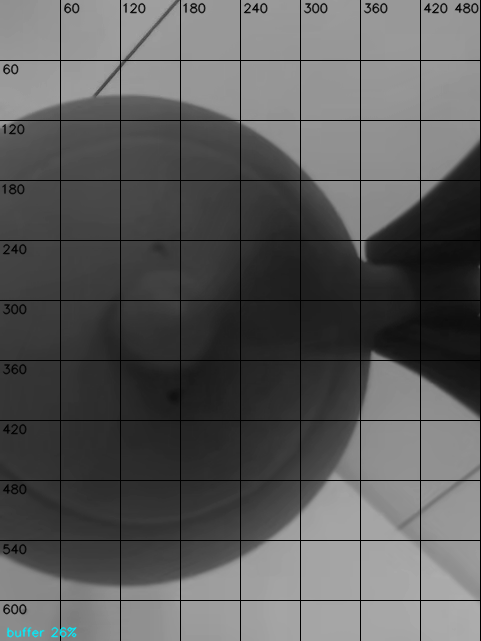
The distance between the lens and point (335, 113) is 424 mm.
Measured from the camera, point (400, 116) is 431 mm away.
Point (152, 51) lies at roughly 402 mm from the camera.
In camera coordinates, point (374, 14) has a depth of 427 mm.
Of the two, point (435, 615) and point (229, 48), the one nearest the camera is point (435, 615).
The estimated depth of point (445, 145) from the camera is 438 mm.
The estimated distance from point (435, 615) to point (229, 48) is 379 mm.
